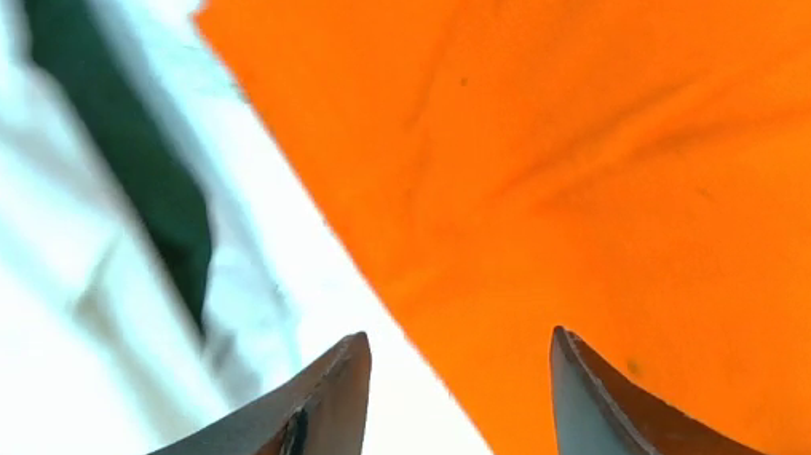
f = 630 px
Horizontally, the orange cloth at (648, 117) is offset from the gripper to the right.
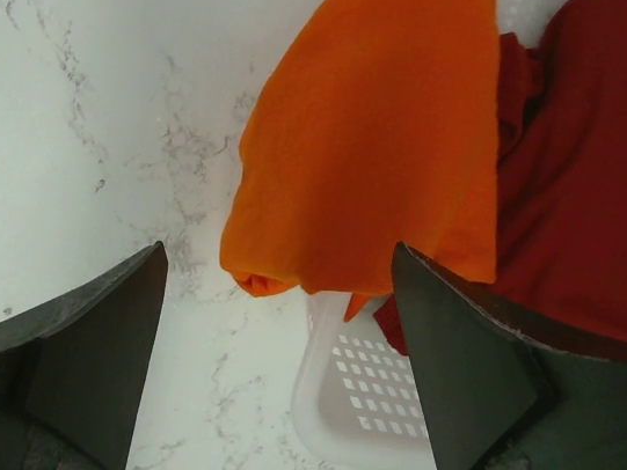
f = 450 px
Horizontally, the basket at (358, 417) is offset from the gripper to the right.
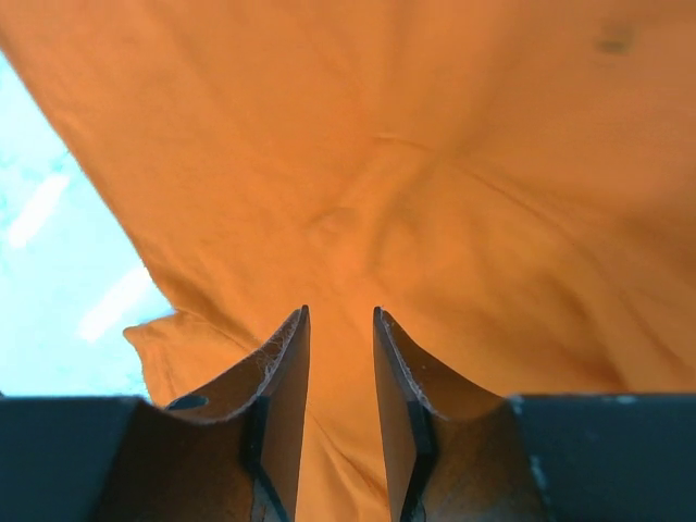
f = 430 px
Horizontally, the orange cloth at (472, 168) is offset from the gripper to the right.
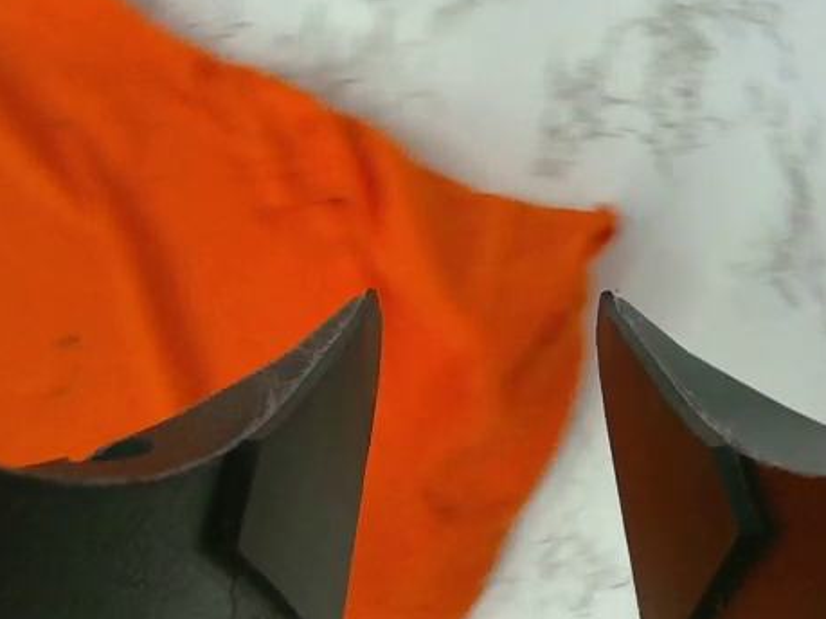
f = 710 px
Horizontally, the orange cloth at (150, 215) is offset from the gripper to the left.
